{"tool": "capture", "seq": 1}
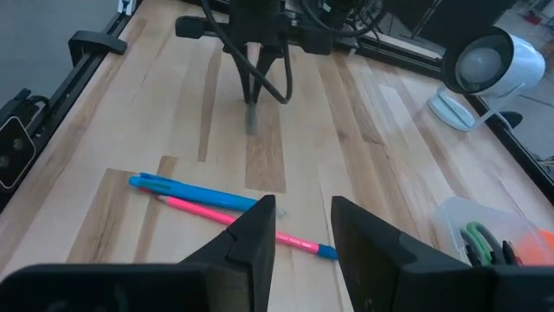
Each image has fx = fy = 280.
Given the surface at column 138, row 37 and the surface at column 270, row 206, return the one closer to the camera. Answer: The surface at column 270, row 206.
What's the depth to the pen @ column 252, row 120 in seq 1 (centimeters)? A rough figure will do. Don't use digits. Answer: Thirty-seven centimetres.
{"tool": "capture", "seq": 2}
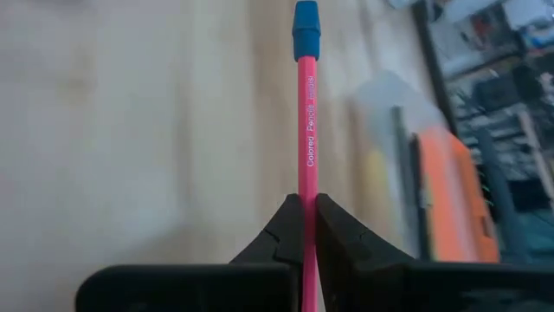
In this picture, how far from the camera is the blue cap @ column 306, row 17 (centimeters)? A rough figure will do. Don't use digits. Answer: Eleven centimetres.
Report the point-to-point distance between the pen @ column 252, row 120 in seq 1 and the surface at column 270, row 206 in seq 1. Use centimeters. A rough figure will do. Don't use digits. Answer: Twenty-eight centimetres.
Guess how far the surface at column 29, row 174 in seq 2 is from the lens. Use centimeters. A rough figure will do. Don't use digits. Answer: Nine centimetres.
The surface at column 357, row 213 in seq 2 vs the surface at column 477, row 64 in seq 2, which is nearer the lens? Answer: The surface at column 357, row 213 in seq 2.
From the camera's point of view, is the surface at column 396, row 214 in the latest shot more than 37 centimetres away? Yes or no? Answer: No.
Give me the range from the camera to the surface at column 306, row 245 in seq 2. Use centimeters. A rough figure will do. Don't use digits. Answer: Nine centimetres.
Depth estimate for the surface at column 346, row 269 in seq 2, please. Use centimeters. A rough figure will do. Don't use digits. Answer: Six centimetres.
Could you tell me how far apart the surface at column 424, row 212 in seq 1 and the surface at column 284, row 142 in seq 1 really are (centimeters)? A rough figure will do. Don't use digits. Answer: Twenty centimetres.
